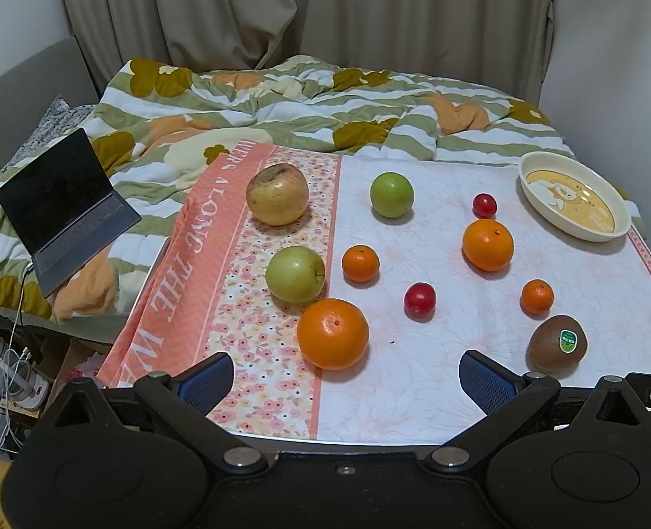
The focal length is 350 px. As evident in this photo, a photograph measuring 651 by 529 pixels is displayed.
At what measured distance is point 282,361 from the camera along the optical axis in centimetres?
29.8

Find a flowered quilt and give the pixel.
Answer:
(299, 101)

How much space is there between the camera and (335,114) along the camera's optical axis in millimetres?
1018

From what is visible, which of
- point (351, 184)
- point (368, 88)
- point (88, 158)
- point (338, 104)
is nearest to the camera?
point (351, 184)

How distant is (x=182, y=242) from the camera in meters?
0.370

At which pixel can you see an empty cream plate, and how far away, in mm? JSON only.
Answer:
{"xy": [619, 224], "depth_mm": 394}

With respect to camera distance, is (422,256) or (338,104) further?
(338,104)

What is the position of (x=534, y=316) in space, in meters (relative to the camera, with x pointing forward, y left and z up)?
(0.320, -0.217, -0.053)

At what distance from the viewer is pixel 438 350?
30.1cm

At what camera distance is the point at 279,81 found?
1.147 meters

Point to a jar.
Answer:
(15, 371)

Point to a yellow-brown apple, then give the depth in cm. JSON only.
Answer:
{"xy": [277, 194], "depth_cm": 37.3}

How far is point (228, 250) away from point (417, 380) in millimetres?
244

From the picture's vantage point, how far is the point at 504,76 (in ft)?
4.451

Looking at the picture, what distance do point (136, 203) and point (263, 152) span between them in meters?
0.429

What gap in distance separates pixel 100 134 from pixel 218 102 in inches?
15.97

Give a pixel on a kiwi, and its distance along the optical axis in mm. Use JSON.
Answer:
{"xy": [558, 345], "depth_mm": 255}

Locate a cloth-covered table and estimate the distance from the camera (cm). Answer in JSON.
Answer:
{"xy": [607, 276], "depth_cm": 34.9}

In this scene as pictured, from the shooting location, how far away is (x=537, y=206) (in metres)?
0.410

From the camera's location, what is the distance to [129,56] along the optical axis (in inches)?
48.99

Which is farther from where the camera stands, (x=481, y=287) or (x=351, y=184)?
(x=351, y=184)

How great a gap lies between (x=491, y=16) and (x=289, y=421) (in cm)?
169.6

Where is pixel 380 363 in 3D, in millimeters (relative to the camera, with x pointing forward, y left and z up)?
(294, -47, -86)
